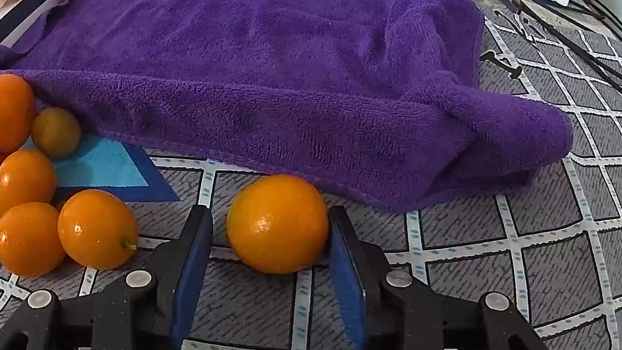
### To put the purple towel seen at (261, 51) at the single orange kumquat, which way in the frame must it move? Select up or down.
(A) up
(B) down
B

### Is the single orange kumquat too wide for fingers limited to a 1.9 cm opening?
(A) Yes
(B) No
A

### When the single orange kumquat is the comparison point, does the purple towel seen at (261, 51) sit closer to the camera or farther from it?
(A) closer
(B) farther
B

